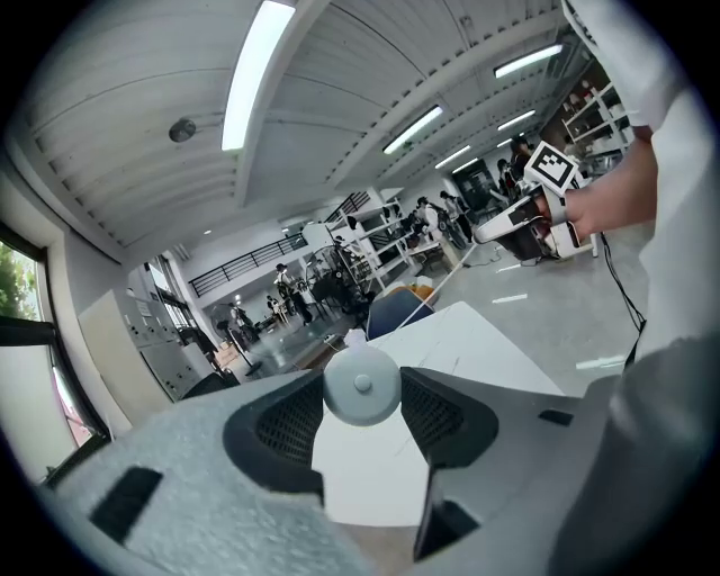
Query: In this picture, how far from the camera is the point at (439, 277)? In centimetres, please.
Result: 323.6 centimetres.
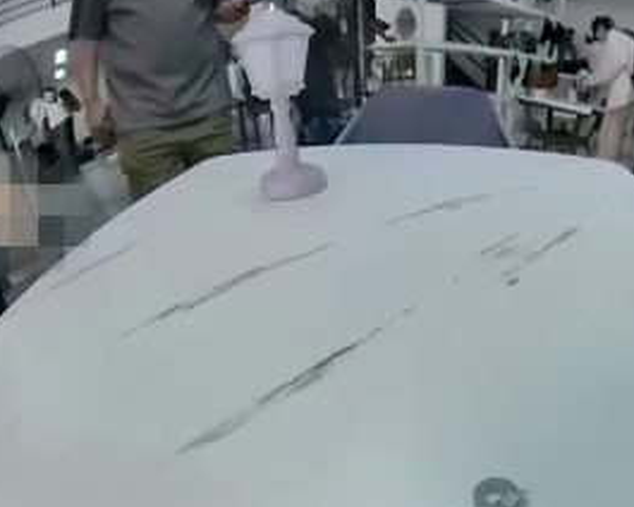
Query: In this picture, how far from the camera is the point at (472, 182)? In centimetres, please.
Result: 40.1 centimetres.
